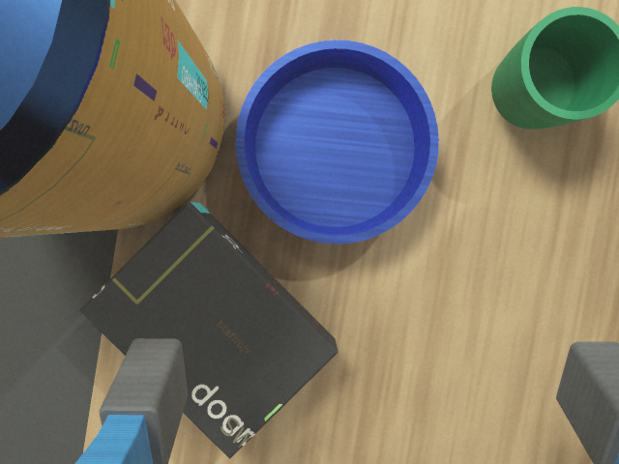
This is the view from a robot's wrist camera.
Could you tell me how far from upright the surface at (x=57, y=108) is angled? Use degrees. About 45 deg
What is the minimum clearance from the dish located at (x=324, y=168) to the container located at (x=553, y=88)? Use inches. About 0.9in
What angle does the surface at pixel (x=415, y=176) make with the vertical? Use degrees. About 12 deg
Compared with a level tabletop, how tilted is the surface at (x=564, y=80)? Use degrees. About 0 deg
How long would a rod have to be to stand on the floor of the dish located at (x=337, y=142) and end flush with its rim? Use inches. About 0.5in
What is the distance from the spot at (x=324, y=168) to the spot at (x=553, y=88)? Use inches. About 3.1in
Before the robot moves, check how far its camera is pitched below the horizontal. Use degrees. About 88 deg
